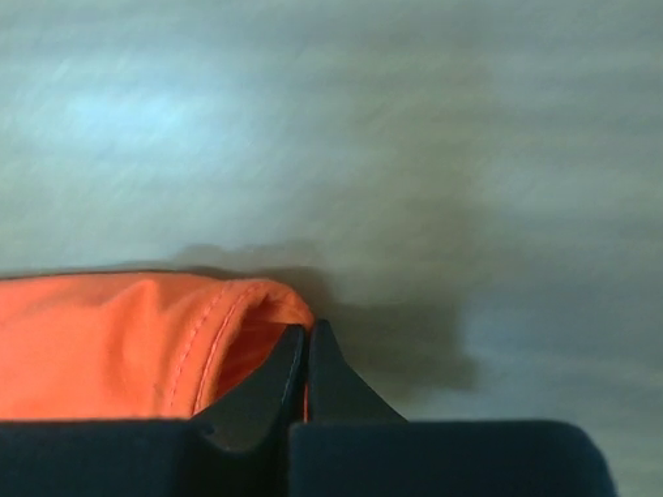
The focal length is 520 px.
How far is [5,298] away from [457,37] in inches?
6.26

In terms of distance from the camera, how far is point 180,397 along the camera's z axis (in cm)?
13.3

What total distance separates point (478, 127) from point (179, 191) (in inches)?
3.46

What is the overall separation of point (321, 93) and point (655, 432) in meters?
0.138

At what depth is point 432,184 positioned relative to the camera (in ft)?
0.472

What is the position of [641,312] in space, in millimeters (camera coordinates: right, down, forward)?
(86, 18, 143)

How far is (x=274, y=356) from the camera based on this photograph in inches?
4.45

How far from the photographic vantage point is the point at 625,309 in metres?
0.143

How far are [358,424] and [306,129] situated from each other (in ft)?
0.397

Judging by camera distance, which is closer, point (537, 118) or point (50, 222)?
point (537, 118)

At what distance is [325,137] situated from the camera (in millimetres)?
146

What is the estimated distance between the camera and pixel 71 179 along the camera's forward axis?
0.160m

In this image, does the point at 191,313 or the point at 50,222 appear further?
the point at 50,222

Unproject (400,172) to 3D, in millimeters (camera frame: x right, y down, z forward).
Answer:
(19, -21, 145)

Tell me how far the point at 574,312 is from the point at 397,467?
0.431ft

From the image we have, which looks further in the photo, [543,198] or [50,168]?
[50,168]

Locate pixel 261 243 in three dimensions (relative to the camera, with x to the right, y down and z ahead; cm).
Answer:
(-2.1, -0.2, 15.5)

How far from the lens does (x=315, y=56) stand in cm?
14.1

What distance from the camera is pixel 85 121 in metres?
0.155

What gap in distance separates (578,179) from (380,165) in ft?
0.174

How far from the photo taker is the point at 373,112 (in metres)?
0.142
